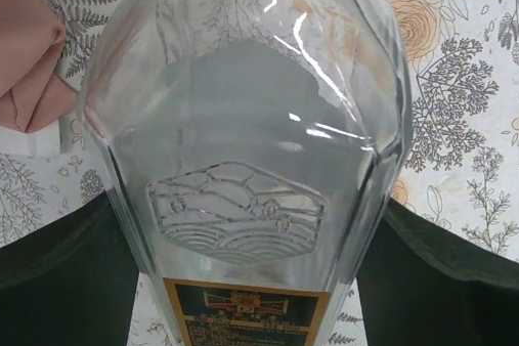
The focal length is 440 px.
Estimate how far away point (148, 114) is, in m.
0.087
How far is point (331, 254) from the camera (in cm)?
10.5
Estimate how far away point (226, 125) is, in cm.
8.4
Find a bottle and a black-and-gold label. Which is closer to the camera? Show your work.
Bottle: at (246, 95), depth ≈ 8.3 cm
Black-and-gold label: at (246, 326), depth ≈ 12.7 cm
Depths: 8.3 < 12.7
Closer to the camera: bottle
